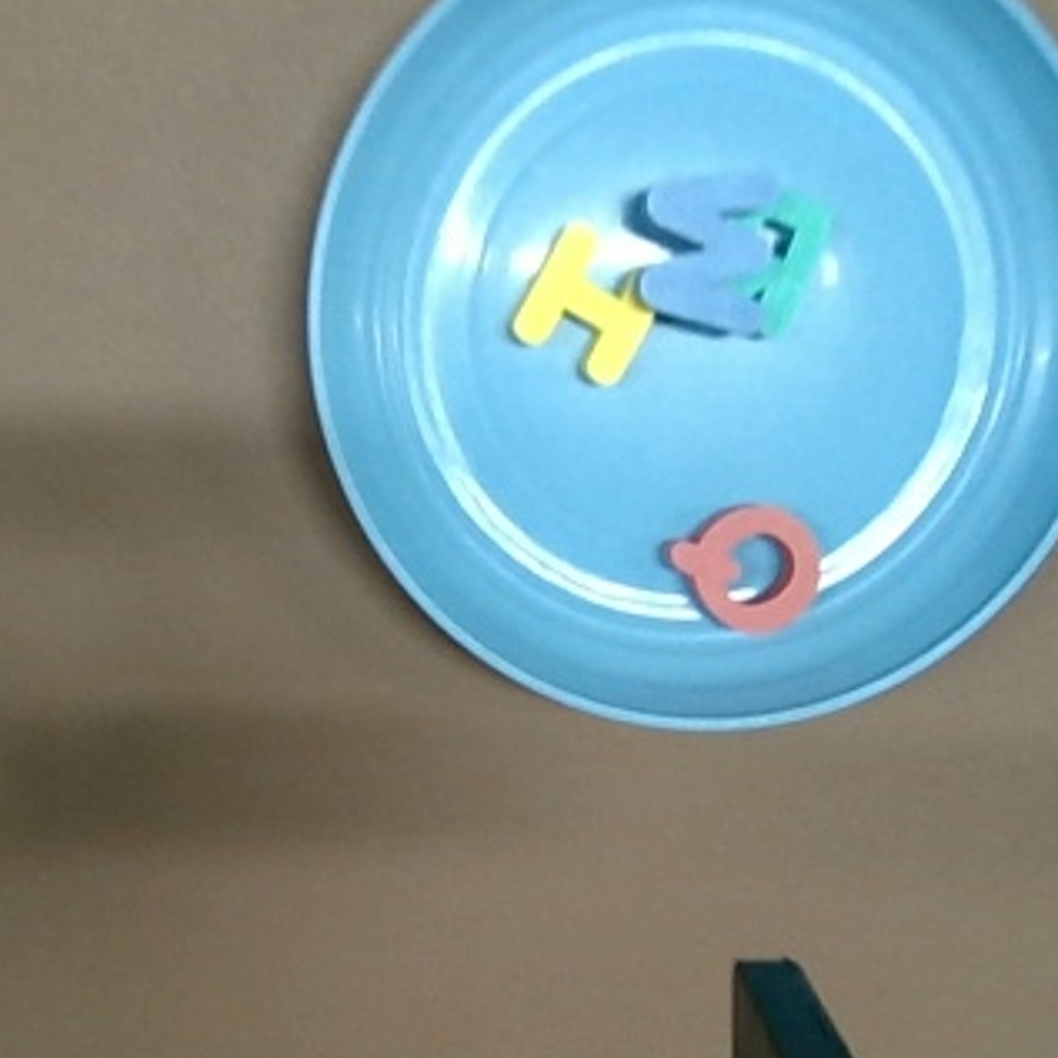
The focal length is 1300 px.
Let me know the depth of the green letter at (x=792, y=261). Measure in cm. 31.5 centimeters.
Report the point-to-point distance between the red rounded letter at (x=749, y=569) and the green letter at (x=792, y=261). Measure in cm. 7.7 centimeters.
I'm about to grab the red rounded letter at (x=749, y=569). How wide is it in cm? 3.3 centimeters.
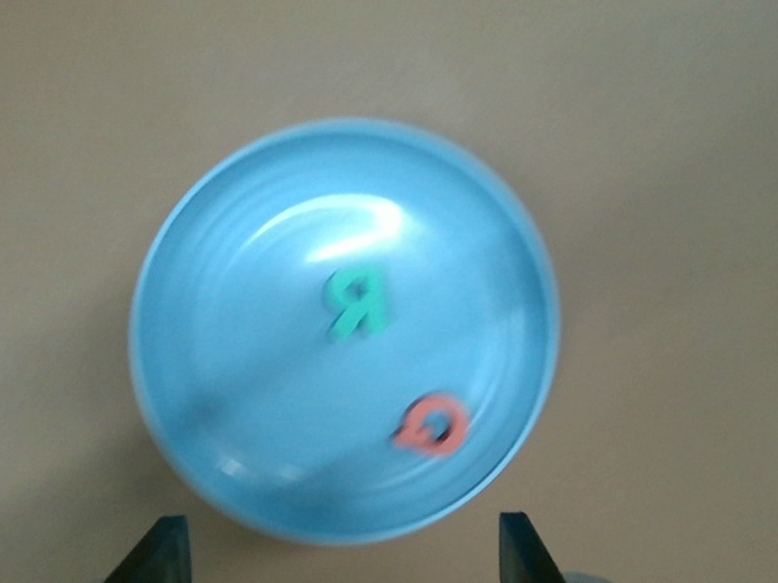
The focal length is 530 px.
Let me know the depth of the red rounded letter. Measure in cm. 27.4 centimeters.
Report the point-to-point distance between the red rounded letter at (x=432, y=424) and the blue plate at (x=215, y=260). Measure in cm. 13.5 centimeters.
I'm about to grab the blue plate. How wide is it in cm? 19.7 centimeters.
